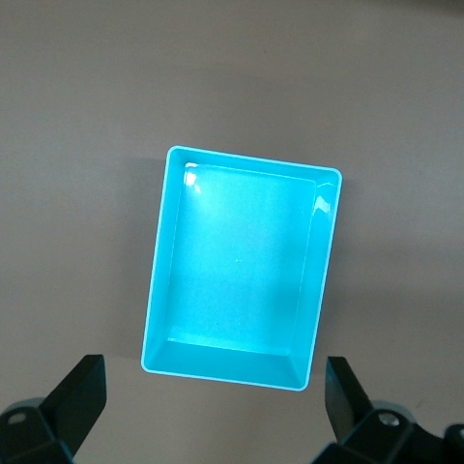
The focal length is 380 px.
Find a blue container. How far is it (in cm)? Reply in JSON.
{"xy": [237, 272], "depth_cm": 62.6}
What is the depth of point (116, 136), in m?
0.602
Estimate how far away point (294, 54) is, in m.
0.600
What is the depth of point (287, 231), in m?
0.623
